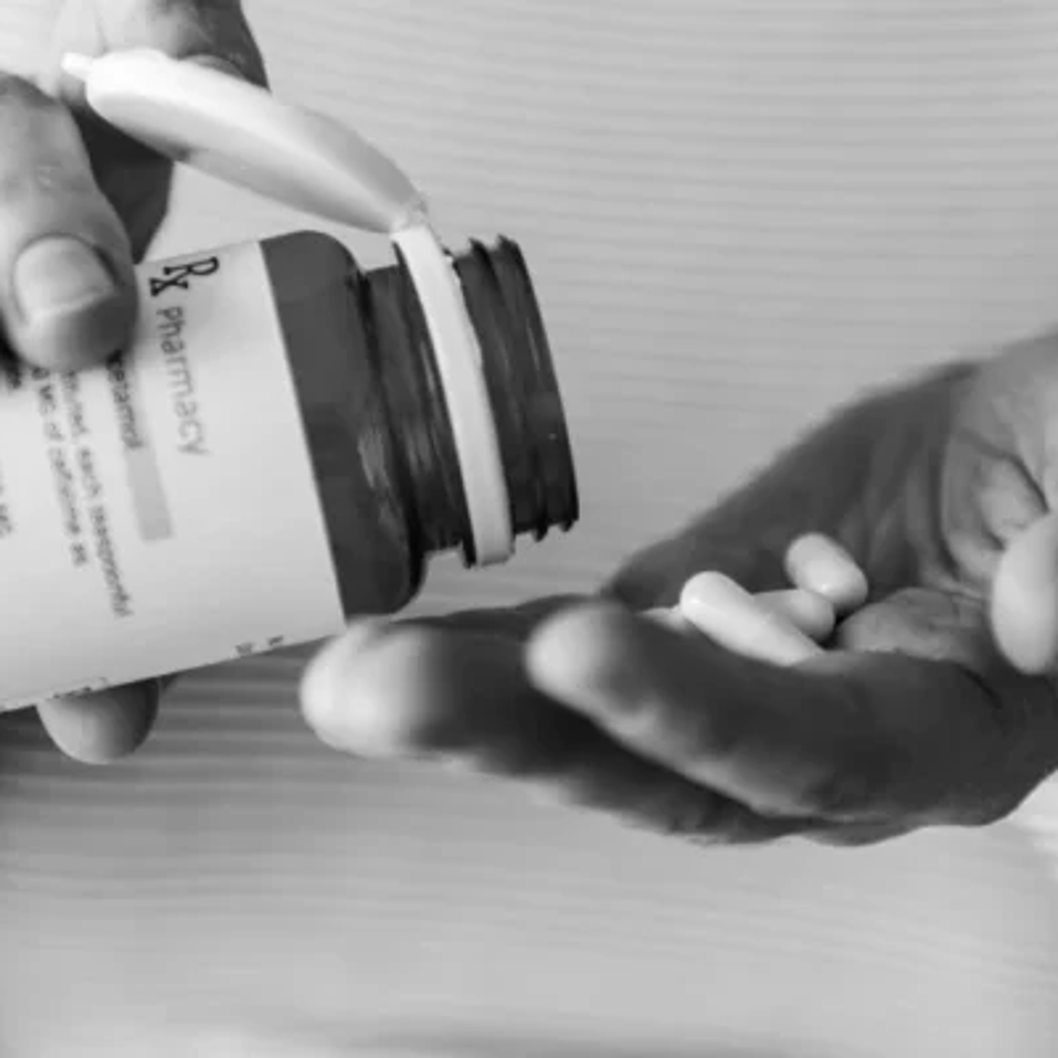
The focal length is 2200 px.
To grasp the white pill @ (741, 620), what opening width is needed? In cm, please. Leave out the unit. -> 0.8
What is the length of the white pill @ (741, 620) at its widest or tallest, whichever is longer? In cm, please. Leave out the unit. -> 1.9
The bottle cap, length end to end? In cm, please. Leave out the unit. -> 8.2
